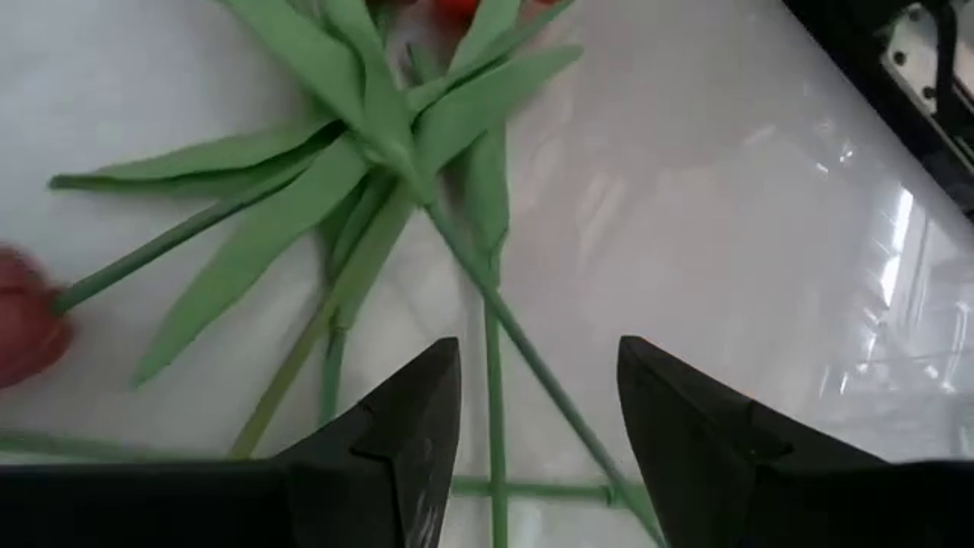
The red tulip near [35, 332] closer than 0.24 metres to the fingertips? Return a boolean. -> True
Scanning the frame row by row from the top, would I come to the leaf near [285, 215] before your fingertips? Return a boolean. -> True.
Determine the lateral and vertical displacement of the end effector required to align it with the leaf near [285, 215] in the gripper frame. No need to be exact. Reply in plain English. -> To point right at the leaf near [285, 215], I need to shift 0.07 metres left and 0.02 metres up.
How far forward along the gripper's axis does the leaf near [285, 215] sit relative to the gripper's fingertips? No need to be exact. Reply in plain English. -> The forward offset of the leaf near [285, 215] from the gripper's fingertips along the tool axis is 0.04 metres.
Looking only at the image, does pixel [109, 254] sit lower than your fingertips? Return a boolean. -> False.
